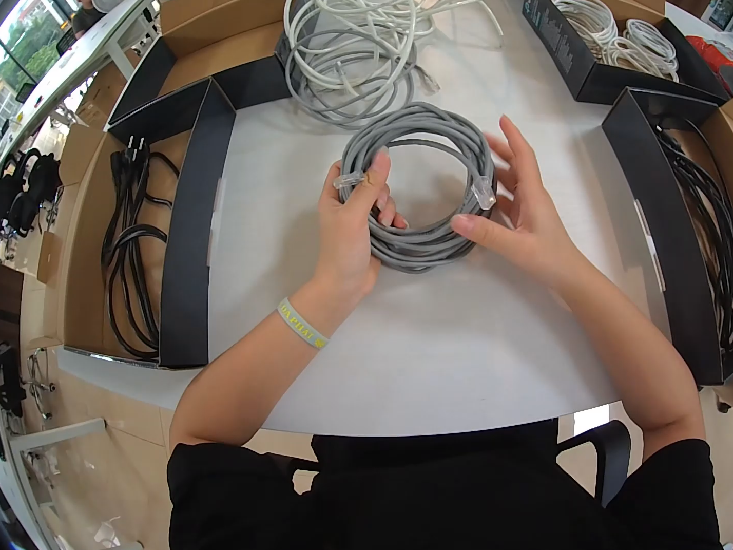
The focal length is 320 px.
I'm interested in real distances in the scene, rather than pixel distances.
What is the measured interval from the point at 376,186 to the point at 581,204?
229 millimetres

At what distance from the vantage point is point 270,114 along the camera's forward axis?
364 mm

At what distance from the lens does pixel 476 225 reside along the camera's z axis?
20.9cm

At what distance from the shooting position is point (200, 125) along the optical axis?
0.968 feet

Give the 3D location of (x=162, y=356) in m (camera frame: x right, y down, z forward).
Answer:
(-0.183, 0.073, 0.232)

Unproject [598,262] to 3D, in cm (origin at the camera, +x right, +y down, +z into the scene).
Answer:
(23.8, -1.1, 26.1)

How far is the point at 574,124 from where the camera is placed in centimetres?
29.5

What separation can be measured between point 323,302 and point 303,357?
0.050 meters

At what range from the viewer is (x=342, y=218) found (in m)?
0.230

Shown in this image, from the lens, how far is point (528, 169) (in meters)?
0.211

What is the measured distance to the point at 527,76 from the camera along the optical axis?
0.318 meters

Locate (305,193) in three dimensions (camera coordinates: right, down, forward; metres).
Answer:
(-0.066, -0.086, 0.327)

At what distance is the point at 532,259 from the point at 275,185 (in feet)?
0.896

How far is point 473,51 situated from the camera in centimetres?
33.6

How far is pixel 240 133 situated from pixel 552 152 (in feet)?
1.272

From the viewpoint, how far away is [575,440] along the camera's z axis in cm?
42.5

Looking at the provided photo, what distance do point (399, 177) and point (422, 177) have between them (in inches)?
0.93

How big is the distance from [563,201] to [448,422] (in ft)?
0.832
